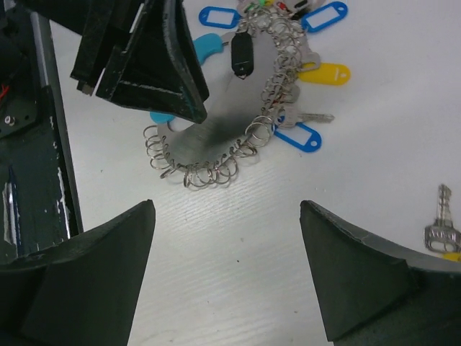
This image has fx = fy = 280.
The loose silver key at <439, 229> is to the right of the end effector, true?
yes
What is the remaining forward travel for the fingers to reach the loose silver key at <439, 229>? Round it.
2 cm
